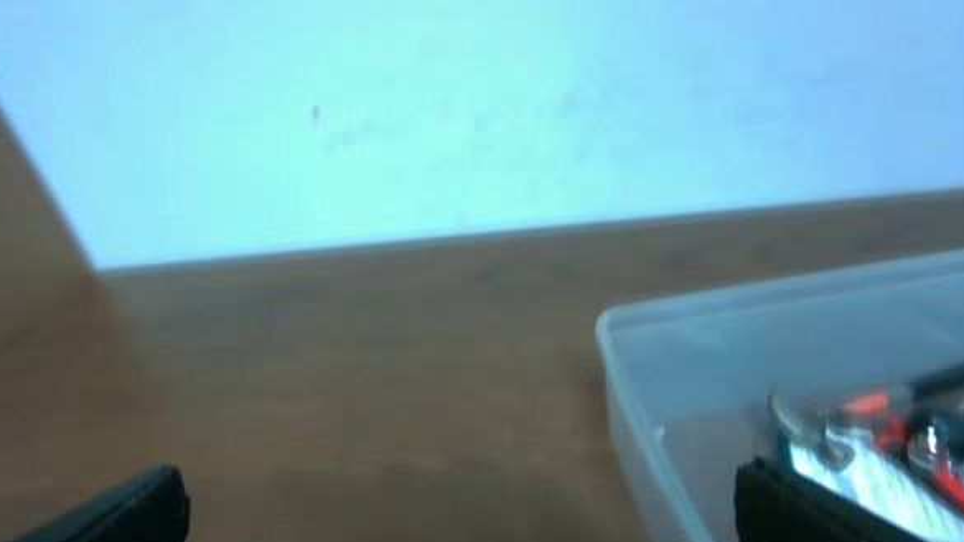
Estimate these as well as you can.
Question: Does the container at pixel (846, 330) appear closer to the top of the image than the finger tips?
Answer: yes

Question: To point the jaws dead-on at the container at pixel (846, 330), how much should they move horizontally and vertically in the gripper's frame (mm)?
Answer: 246 mm right / 104 mm down

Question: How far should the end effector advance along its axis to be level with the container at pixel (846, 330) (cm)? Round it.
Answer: 24 cm

